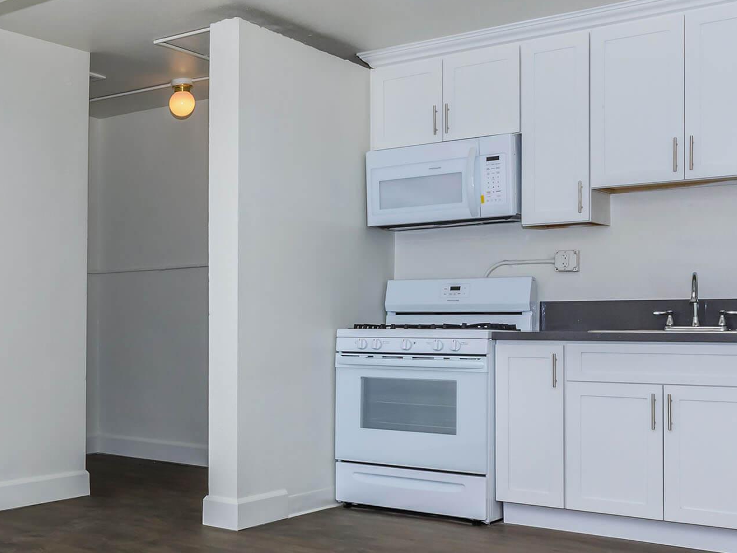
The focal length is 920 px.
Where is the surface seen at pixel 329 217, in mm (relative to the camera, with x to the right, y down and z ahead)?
(-193, -292, 4656)

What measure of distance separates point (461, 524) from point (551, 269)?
4.40 feet

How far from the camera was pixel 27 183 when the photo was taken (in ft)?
15.4

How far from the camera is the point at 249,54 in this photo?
4.20m

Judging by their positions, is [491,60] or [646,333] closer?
[646,333]

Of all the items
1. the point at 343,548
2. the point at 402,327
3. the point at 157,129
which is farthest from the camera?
the point at 157,129

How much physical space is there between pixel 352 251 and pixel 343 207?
239 mm

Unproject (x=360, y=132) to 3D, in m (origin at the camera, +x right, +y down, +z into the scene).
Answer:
(-0.04, -0.75, 4.90)

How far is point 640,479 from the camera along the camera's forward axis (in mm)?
3718

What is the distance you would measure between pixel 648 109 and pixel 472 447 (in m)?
1.68

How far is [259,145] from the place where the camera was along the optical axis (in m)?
4.22

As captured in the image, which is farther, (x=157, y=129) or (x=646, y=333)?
(x=157, y=129)

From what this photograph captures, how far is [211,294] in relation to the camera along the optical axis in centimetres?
416

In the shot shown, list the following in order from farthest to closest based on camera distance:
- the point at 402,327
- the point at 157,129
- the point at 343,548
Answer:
1. the point at 157,129
2. the point at 402,327
3. the point at 343,548

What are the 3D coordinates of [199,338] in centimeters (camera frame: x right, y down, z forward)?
(-109, 41, 593)

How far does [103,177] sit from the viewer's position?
6.64 meters

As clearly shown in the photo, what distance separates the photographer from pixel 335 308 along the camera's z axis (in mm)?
4663

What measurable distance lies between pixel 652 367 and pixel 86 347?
3.38 m

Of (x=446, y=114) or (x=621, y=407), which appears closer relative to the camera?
(x=621, y=407)

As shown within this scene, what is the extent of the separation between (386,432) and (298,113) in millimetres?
1586

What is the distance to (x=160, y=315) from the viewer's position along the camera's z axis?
6199mm

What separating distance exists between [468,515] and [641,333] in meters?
1.14

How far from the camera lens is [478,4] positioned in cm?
422
